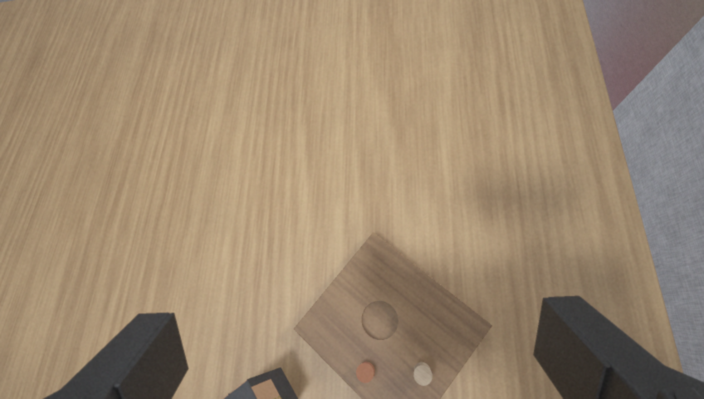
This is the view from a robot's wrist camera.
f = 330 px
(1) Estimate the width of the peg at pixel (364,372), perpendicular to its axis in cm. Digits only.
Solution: 1.4
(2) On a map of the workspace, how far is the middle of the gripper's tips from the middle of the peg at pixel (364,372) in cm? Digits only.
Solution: 4.2
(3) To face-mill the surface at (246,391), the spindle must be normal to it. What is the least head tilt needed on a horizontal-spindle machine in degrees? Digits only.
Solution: 89
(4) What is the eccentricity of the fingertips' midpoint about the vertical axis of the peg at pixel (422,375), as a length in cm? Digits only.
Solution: 4.0
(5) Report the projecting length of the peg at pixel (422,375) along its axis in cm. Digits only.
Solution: 2.0
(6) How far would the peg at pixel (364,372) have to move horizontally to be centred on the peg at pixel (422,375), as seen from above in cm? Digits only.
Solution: 4.4
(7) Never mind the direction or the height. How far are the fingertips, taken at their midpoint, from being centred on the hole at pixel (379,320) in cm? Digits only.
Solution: 1.3
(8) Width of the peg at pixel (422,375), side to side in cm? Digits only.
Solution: 1.3
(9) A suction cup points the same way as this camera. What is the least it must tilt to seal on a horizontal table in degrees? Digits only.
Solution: 22
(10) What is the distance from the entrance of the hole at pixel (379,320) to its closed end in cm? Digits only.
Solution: 0.4
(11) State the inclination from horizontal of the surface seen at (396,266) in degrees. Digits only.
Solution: 0
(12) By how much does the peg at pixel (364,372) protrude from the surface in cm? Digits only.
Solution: 0.8
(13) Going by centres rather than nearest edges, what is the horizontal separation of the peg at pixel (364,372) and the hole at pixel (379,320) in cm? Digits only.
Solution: 4.0
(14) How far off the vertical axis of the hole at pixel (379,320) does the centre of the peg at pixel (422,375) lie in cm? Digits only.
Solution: 5.0
